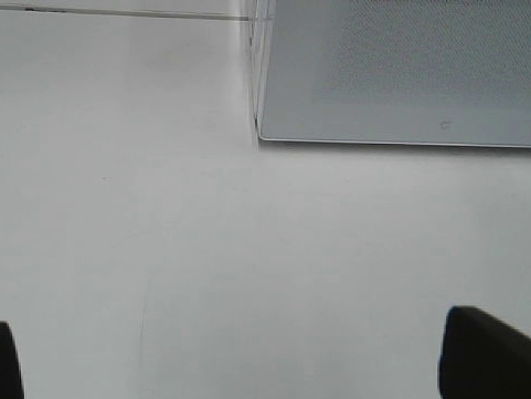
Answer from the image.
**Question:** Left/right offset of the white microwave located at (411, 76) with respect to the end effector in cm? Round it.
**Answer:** 16 right

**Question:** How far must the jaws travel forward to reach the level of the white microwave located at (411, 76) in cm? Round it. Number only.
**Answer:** 39

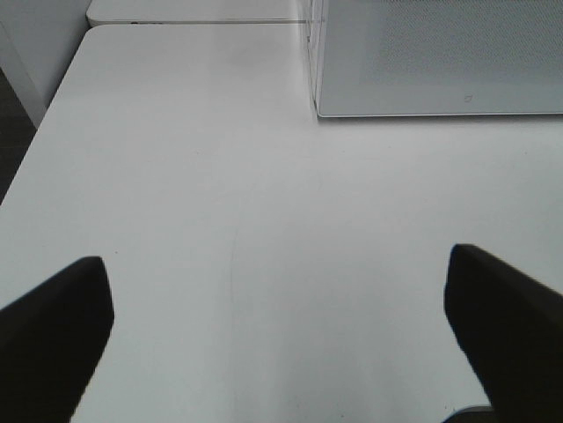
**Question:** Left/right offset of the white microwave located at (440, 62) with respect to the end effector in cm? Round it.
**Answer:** 18 right

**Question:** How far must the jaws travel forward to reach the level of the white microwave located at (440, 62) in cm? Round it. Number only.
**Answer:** 39

